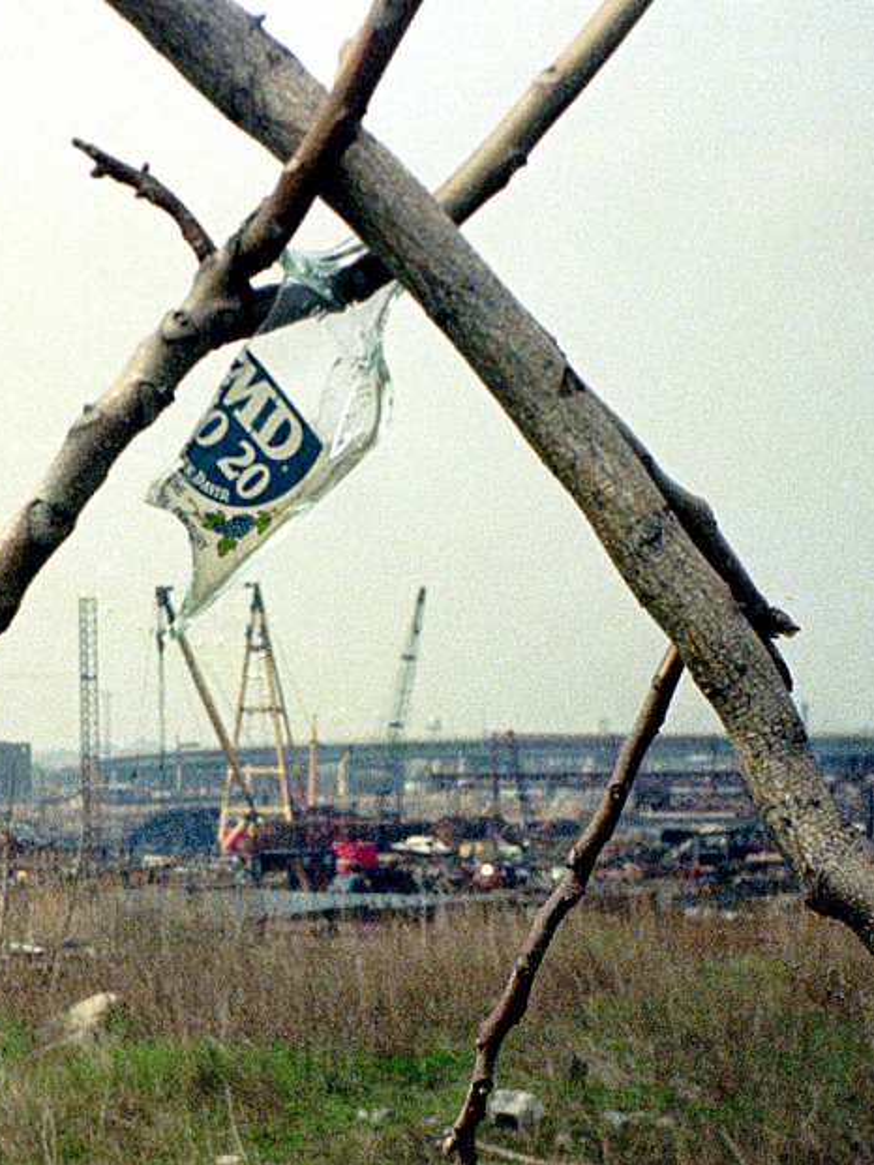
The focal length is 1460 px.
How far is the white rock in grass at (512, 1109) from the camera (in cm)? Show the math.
Opposite edges: (487, 1109), (542, 1109)
Physical span ~ 18.5 cm
Apparent span = 542 - 487 = 55 px
Distance = focal length * physical span / apparent span = 1460 * 18.5 / 55 = 491.1 cm
